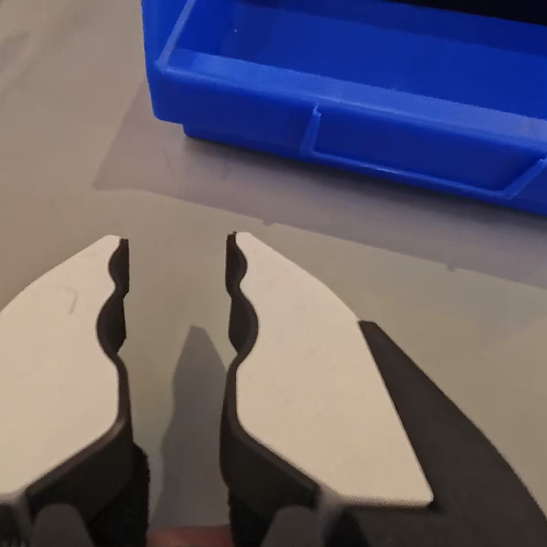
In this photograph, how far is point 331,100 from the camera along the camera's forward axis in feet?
0.549

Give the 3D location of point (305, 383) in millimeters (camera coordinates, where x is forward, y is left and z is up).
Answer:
(82, -4, -19)

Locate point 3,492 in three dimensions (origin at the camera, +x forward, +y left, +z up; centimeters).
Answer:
(5.5, 3.7, -3.0)

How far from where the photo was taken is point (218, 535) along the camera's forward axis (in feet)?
0.463

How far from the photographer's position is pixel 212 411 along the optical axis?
159mm

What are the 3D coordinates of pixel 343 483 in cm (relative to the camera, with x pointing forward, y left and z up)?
(6.7, -0.9, -3.0)

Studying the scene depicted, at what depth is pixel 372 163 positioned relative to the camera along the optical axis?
189 millimetres

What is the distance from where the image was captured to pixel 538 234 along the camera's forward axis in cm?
22.2

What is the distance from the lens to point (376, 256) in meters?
0.203

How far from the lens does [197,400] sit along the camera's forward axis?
0.524ft

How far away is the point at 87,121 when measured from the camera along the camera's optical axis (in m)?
0.211

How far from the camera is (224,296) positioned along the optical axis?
18.1 centimetres
